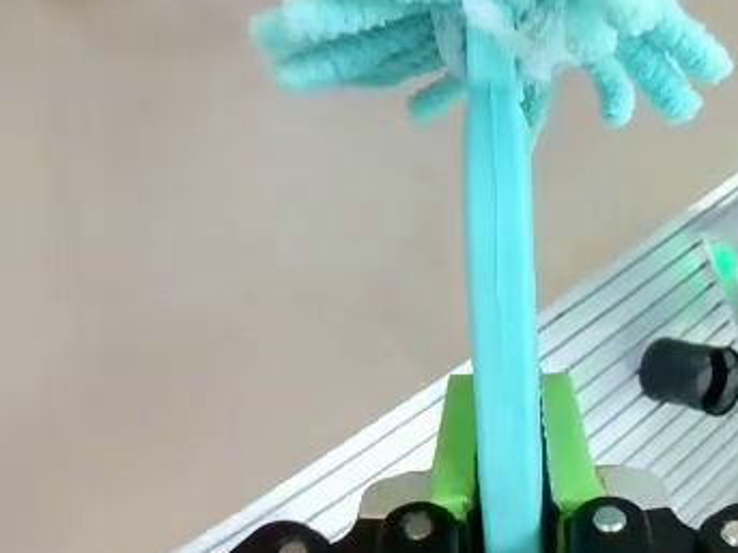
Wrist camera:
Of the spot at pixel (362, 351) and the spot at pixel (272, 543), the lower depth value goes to the spot at pixel (272, 543).
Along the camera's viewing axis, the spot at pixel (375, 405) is 0.617 m out.
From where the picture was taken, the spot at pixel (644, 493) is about 0.113 m away.
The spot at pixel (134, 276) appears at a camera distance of 0.545 m.
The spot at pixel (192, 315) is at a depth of 0.562 m.
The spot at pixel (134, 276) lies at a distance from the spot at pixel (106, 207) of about 0.053 m.
